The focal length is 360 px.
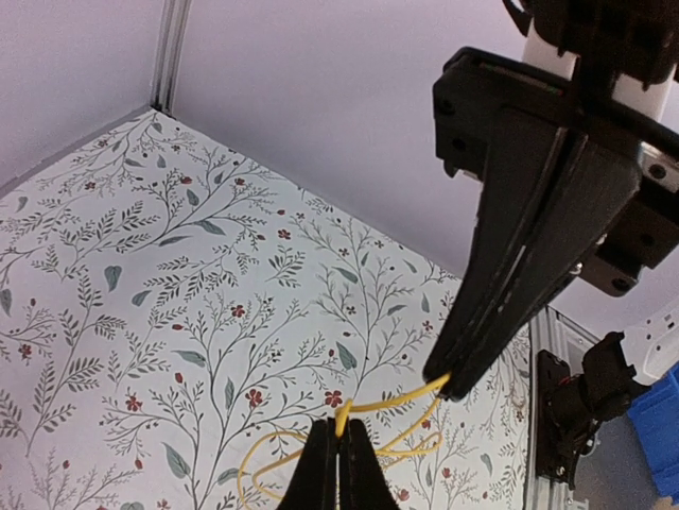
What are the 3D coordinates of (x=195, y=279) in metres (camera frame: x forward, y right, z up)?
(0.352, -0.144, -0.031)

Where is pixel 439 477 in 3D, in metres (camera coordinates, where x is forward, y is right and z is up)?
(0.300, 0.103, -0.225)

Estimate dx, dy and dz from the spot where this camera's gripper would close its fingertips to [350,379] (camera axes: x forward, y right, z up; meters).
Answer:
(0.251, 0.014, -0.077)

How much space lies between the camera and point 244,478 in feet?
0.805

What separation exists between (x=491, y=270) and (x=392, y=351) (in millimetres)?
320

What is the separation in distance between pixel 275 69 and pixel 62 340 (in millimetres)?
440

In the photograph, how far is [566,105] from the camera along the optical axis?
0.089 m

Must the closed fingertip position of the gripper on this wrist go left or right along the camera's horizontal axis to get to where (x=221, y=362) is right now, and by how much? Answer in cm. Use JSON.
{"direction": "left", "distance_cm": 10.4}

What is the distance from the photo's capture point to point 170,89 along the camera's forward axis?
0.547m

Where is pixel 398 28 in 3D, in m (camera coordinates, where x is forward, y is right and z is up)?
(0.395, 0.079, 0.280)

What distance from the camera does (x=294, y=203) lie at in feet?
1.600

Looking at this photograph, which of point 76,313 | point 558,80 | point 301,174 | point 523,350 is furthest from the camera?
point 301,174

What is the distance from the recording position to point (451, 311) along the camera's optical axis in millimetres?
90

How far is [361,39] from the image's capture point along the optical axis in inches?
16.46

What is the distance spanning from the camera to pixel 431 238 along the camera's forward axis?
563 millimetres

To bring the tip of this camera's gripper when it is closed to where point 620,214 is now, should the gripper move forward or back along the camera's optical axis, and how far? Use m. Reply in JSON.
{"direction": "back", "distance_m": 0.018}

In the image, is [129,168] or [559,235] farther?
[129,168]

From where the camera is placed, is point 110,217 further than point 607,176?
Yes

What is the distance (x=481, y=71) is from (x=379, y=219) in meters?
0.470

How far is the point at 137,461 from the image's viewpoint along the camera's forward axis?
0.219 m

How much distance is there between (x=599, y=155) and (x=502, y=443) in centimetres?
38.8

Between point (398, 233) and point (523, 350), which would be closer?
point (523, 350)

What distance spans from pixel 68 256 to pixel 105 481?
22.4 cm

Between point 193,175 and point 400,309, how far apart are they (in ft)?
1.045

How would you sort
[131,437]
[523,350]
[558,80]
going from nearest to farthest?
[558,80], [131,437], [523,350]

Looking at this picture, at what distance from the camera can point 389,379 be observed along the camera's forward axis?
1.181 ft

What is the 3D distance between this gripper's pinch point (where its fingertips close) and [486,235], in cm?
6.8
